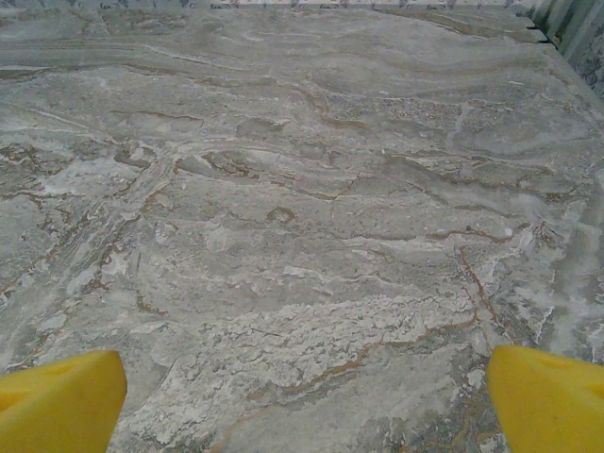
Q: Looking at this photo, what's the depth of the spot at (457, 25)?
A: 347 millimeters.
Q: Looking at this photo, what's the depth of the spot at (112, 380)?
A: 89 millimeters.
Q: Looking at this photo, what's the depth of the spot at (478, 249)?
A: 191 millimeters.
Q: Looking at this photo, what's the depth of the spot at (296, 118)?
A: 256 millimeters.
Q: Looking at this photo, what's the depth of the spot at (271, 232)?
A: 196 millimeters.
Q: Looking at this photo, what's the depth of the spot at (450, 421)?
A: 142 millimeters.
